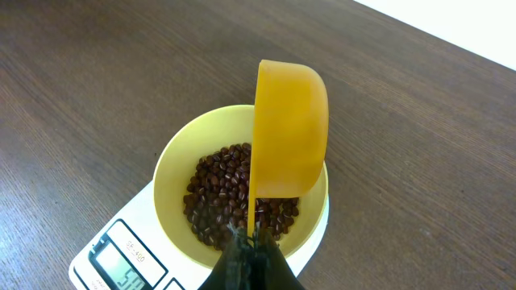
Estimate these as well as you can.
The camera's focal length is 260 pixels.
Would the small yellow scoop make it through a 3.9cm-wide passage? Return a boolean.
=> true
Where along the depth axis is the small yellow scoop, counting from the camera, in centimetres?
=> 9.9
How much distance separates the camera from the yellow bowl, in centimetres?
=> 21.6
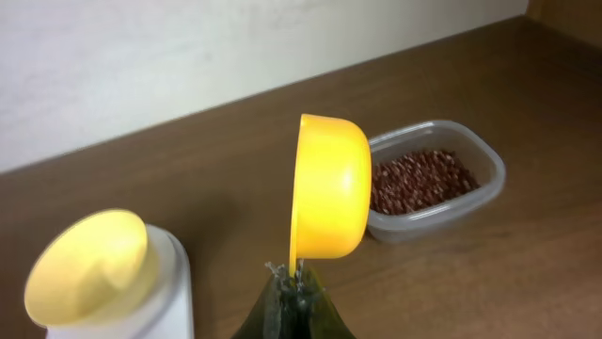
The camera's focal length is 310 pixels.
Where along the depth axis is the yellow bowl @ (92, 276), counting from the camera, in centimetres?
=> 33.6
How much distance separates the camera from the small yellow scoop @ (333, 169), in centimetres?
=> 9.4
